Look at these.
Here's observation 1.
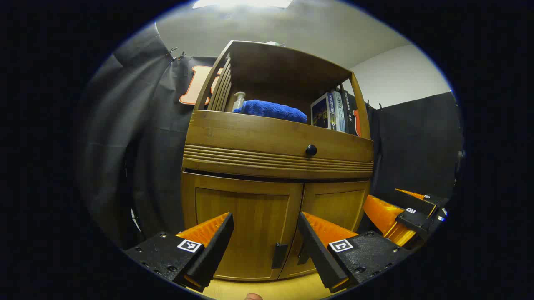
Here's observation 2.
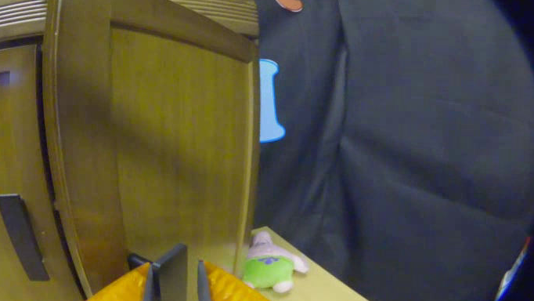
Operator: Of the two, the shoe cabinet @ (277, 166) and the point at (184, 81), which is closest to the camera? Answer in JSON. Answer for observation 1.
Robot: {"estimate": "shoe cabinet @ (277, 166)"}
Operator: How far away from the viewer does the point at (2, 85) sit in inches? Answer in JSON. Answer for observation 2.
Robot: {"estimate_in": 5.5}
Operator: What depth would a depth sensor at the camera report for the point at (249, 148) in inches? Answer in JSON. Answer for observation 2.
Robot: {"estimate_in": 14.1}
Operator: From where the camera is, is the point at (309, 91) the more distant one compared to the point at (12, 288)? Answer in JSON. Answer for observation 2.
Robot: {"estimate": true}
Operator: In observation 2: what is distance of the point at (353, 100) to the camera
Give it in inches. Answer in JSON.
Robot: {"estimate_in": 41.0}
